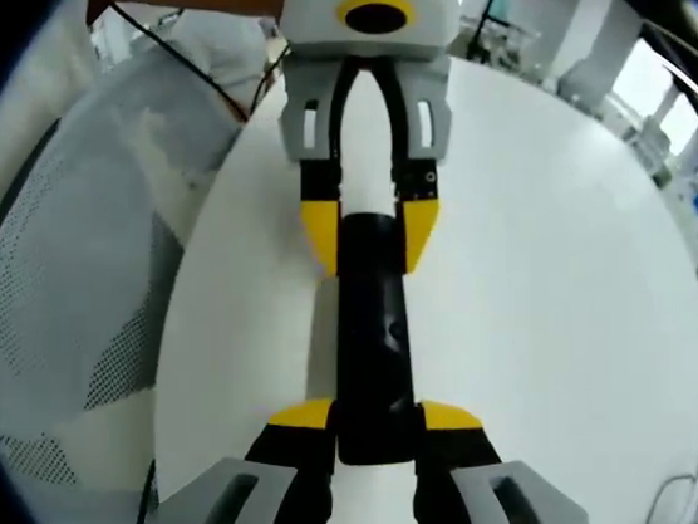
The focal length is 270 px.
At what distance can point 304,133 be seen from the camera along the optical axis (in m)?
0.129

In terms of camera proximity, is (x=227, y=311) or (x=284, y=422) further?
(x=227, y=311)

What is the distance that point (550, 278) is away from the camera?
0.199m

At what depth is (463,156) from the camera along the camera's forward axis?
272 millimetres

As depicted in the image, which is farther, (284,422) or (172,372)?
(172,372)

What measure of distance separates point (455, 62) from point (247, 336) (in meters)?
0.717

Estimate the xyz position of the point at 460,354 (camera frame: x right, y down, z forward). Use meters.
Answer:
(0.077, 0.065, 0.166)

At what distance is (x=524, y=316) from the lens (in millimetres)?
181

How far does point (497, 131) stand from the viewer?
0.317 metres

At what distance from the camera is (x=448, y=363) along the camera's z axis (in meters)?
0.163

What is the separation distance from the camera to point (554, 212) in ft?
0.795

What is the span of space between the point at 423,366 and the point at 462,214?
143mm

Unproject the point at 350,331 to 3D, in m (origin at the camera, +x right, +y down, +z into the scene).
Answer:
(0.001, 0.033, 0.124)

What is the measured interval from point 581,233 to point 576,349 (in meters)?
0.158

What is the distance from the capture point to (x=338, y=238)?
0.497 ft

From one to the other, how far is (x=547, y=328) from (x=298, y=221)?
0.760 ft

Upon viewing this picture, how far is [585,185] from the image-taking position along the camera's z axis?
0.937 ft

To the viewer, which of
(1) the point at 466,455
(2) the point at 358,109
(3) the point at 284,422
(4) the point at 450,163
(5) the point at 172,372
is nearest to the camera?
(1) the point at 466,455

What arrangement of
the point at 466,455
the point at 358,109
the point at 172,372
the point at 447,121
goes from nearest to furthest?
the point at 466,455, the point at 447,121, the point at 172,372, the point at 358,109

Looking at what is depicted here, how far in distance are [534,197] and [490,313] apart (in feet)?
0.570

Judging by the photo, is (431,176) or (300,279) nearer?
(431,176)

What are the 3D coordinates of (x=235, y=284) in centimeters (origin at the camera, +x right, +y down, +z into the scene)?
(-8.4, 1.6, 18.2)

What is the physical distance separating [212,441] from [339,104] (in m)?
0.222
